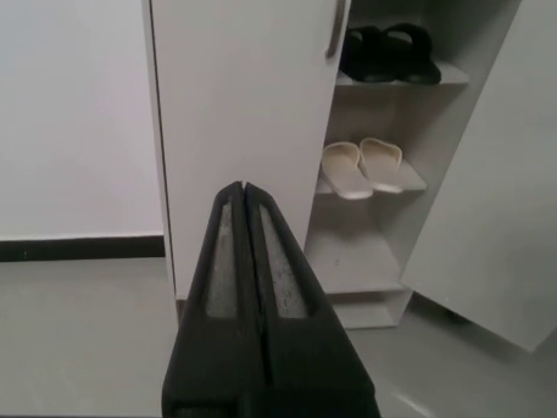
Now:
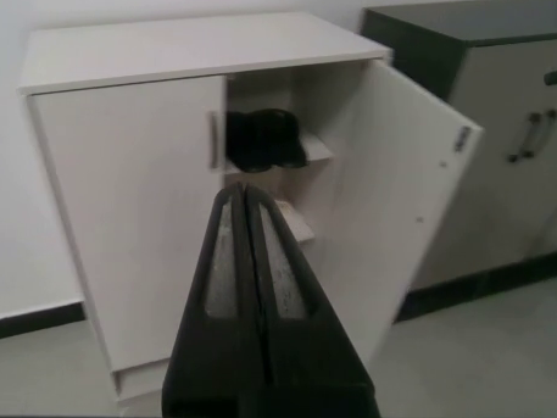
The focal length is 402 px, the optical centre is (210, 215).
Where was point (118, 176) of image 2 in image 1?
[226, 47]
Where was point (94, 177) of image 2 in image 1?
[200, 43]
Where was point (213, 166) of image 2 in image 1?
[331, 56]
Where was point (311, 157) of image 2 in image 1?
[443, 80]
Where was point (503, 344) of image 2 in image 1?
out of view
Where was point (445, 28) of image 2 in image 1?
out of view
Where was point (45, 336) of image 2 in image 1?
[117, 265]
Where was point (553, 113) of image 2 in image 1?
out of view
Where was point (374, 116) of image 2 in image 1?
[547, 10]
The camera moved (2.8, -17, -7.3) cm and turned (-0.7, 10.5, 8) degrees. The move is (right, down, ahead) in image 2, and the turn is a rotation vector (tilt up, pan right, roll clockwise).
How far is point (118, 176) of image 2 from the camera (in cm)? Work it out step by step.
In image 1: (226, 47)
Lens distortion: small
Corrected for the turn = (226, 47) rotated by (0.7, -10.5, -8) degrees = (128, 43)
Parallax in y = 43 - 176 = -133 px
Pixels from centre = 43 - 215 = -172 px
Depth = (focal length * move down - pixels from centre * move ahead) / parallax = (402 * (-17) - (-172) * (-7.3)) / (-133) = (-6834 - 1255.6) / (-133) = -8089.6 / (-133) = 60.8 cm
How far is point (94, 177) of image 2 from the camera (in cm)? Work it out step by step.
In image 1: (200, 43)
Lens distortion: small
Corrected for the turn = (200, 43) rotated by (0.7, -10.5, -8) degrees = (100, 41)
Parallax in y = 41 - 177 = -136 px
Pixels from centre = 41 - 215 = -174 px
Depth = (focal length * move down - pixels from centre * move ahead) / parallax = (402 * (-17) - (-174) * (-7.3)) / (-136) = (-6834 - 1270.2) / (-136) = -8104.2 / (-136) = 59.6 cm
